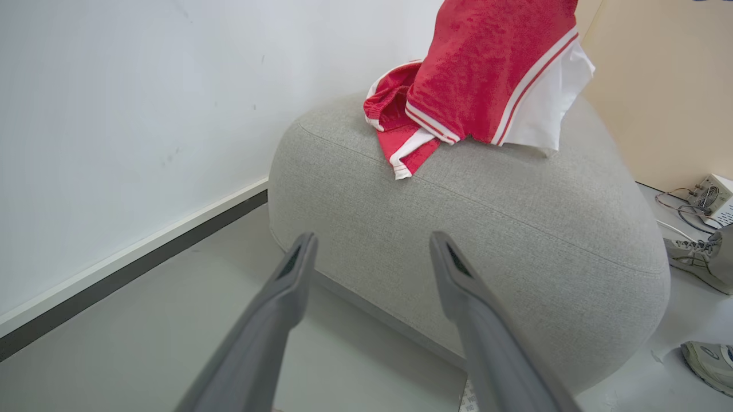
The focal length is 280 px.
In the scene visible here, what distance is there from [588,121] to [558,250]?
1.280ft

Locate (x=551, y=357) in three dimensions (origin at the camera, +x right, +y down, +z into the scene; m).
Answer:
(0.218, 0.164, 0.321)

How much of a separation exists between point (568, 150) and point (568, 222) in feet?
0.502

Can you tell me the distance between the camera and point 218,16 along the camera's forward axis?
0.449m

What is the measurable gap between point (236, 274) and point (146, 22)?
1.447 ft

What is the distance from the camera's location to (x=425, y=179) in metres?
0.339

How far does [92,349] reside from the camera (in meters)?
0.410

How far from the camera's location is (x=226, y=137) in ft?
1.867

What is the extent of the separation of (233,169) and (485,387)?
0.664 metres

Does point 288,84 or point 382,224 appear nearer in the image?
point 382,224

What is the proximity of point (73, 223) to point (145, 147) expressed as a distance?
0.152m

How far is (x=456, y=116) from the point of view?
33.4 cm

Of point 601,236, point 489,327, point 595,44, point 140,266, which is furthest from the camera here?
point 595,44

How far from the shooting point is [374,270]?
1.300 ft

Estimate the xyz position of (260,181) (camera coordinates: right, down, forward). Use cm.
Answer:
(-27.2, -9.6, 70.9)

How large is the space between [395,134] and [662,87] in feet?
4.679

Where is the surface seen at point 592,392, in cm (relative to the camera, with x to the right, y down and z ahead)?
(42.2, 32.7, 49.8)

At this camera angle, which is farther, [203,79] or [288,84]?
[288,84]

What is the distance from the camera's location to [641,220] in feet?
1.036

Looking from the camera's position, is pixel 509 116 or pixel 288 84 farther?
pixel 288 84

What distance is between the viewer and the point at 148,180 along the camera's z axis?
469mm

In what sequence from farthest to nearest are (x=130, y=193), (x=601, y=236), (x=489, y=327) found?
(x=130, y=193) > (x=601, y=236) > (x=489, y=327)

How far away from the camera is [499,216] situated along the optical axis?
0.312 metres
